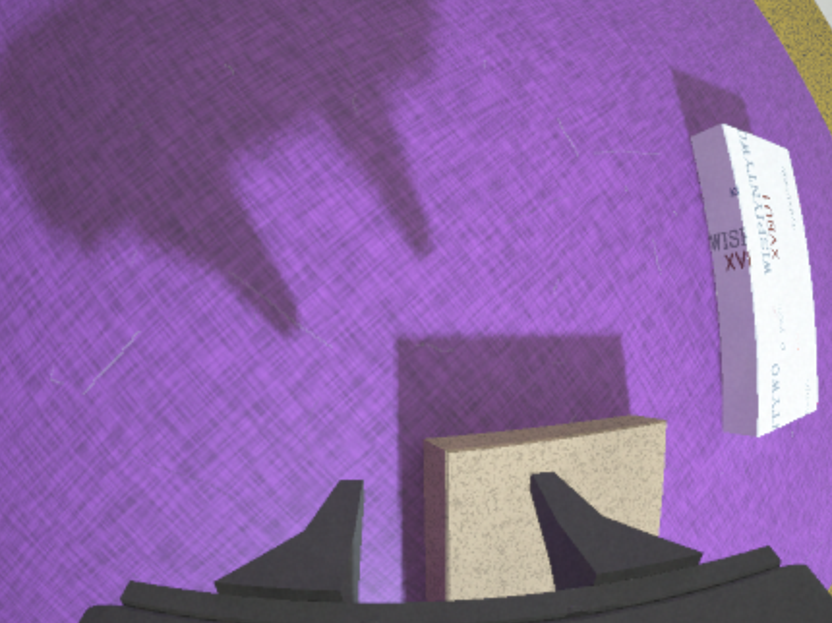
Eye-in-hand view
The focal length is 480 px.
wrist camera vertical offset from the gripper axis to the surface at (70, 78)
In inches, please. Round it.
Answer: up by 5
Hey, is the hand aimed at the surface at (151, 438) to within about 2 in? True or false?
Answer: false
Is the box at pixel (757, 281) on the gripper's right or left side?
Answer: right
Where does the surface at (45, 378) sit, left or right, with respect to the gripper?
Answer: left
Looking down the gripper's axis, how far ahead of the tips is the surface at (70, 78)? In inches, please. Round it. Just the number.
Answer: 2
